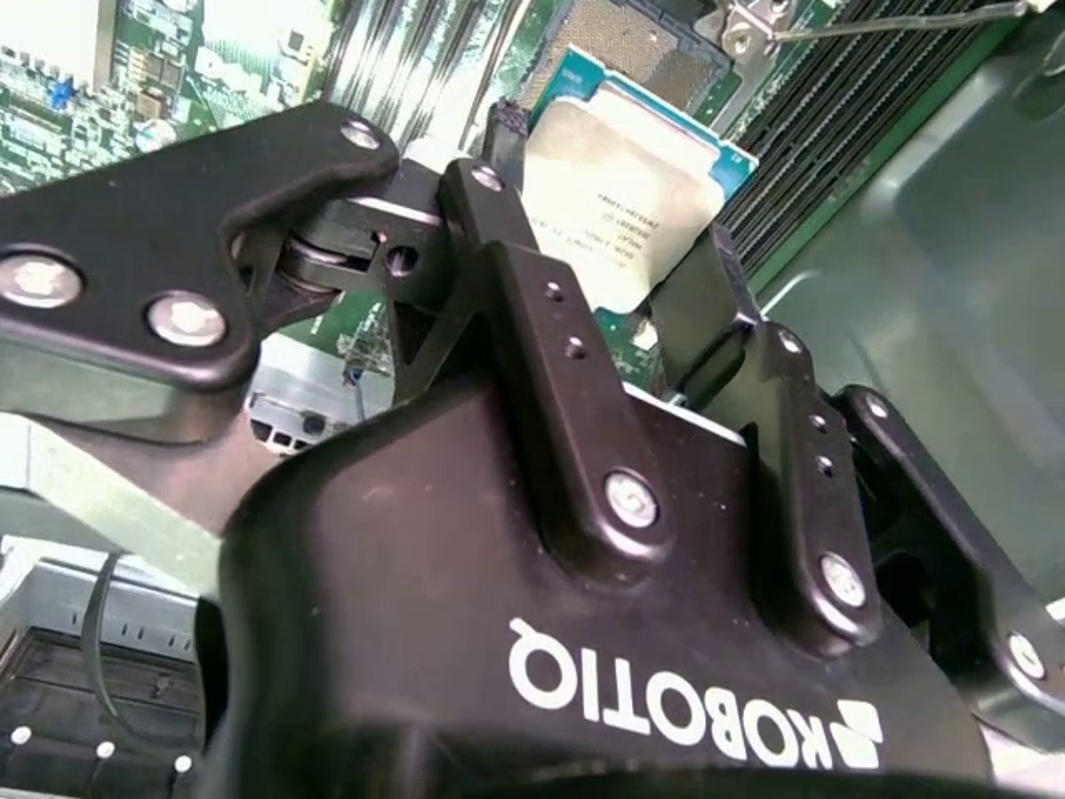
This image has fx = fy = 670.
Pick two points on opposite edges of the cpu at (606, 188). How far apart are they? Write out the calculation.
True size: about 4.0 cm
Opposite edges: (529, 138), (691, 243)
Size in the image = sqrt((691 - 529)^2 + (243 - 138)^2) = 193 px
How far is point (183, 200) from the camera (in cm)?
6.9
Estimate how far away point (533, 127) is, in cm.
12.4
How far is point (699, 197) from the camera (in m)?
0.13
